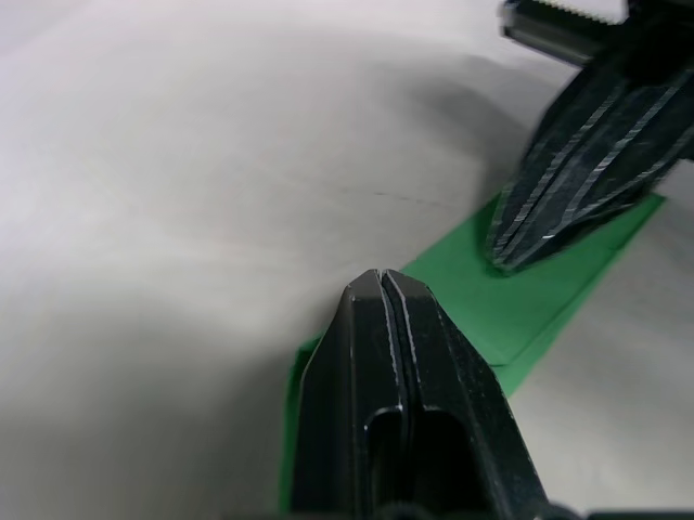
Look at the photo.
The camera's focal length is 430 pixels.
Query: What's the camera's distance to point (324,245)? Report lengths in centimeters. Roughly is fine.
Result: about 12 cm
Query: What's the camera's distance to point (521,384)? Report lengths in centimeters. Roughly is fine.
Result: about 9 cm
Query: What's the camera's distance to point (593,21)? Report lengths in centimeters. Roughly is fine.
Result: about 13 cm
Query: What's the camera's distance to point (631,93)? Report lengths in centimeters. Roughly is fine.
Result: about 10 cm
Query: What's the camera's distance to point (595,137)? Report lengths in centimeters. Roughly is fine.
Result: about 10 cm
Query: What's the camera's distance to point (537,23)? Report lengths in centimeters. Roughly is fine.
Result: about 14 cm
